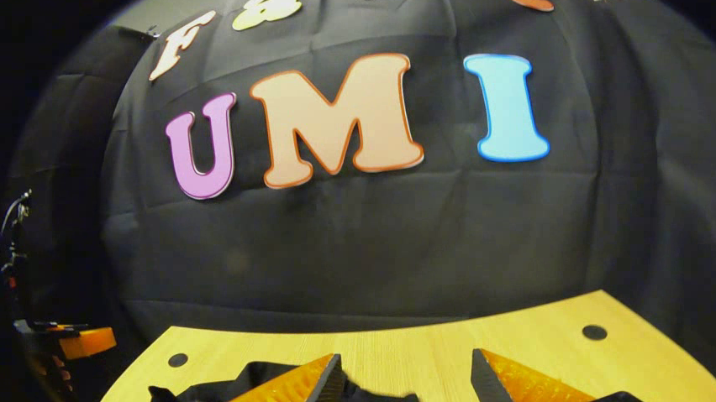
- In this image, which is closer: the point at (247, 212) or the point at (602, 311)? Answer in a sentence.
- The point at (602, 311) is closer to the camera.
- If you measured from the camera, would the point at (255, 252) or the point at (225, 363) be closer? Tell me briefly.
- Going with the point at (225, 363).
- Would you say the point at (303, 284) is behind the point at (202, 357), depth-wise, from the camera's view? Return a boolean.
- True
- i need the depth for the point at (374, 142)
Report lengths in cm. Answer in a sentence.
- The camera is 56.9 cm from the point at (374, 142).
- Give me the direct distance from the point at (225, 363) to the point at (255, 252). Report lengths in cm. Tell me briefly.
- Looks like 31.2 cm.
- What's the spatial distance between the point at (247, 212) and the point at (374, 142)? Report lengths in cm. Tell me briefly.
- Estimated: 34.5 cm.
